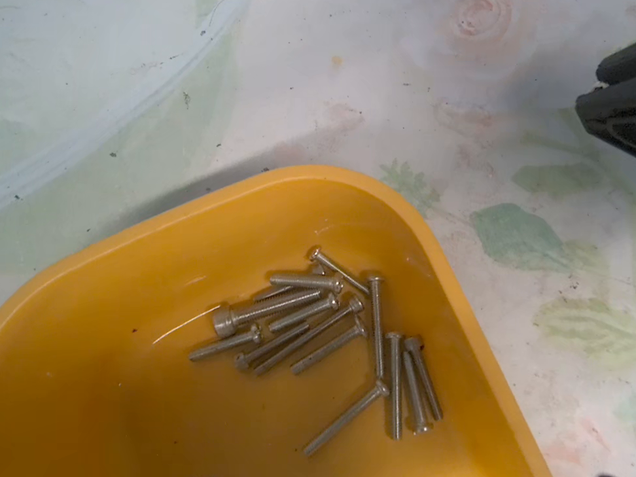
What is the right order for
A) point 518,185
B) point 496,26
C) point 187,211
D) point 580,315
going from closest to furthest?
point 187,211 → point 580,315 → point 518,185 → point 496,26

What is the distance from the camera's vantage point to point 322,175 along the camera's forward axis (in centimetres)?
15.9

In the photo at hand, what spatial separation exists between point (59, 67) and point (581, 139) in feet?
0.937

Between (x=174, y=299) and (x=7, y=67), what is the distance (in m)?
0.172

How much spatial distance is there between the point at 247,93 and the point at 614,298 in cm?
21.2

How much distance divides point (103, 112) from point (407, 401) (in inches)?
8.30

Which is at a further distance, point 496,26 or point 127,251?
point 496,26

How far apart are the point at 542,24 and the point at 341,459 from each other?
238mm

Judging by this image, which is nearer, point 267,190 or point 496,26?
point 267,190

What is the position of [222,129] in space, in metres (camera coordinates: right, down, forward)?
(-0.048, -0.053, 0.245)

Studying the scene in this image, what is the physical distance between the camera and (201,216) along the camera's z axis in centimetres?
16.4

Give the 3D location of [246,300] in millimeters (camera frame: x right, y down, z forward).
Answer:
(-31, 27, 215)

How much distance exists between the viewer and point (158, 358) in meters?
0.214

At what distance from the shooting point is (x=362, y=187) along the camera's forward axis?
0.510 feet

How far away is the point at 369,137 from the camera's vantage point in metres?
0.230

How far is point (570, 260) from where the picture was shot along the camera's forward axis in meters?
0.195

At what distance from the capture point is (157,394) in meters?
0.210

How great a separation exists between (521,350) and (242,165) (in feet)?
0.530

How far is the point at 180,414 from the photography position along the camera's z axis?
20.5 cm

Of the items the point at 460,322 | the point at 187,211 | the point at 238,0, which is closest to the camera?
the point at 460,322

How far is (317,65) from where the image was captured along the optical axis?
0.247 meters

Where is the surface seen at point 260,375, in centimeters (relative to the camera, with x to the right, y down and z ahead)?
(-2.4, 5.7, 20.4)

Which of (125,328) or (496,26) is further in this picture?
(496,26)
